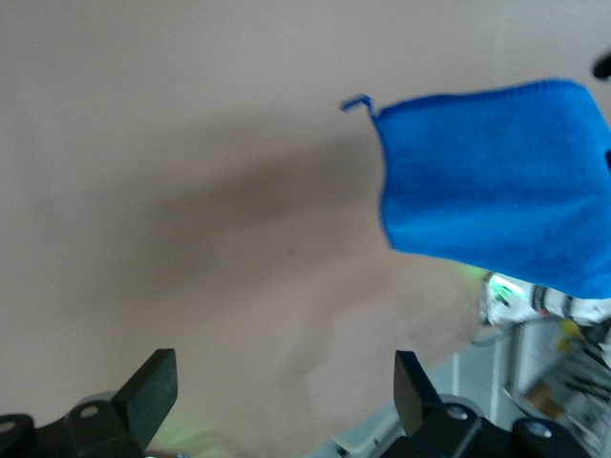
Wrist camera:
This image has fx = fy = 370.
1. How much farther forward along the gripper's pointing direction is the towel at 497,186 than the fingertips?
Roughly 14.6 centimetres.
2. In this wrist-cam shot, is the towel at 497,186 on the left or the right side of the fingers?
Right.
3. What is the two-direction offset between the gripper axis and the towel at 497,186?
16.5 centimetres right; 8.8 centimetres up.
